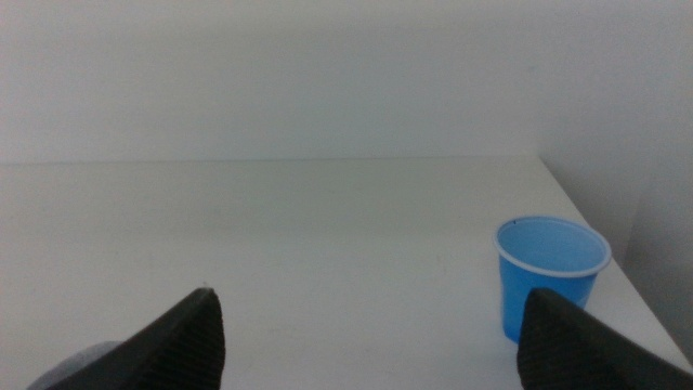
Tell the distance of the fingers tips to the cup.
~26.8 cm
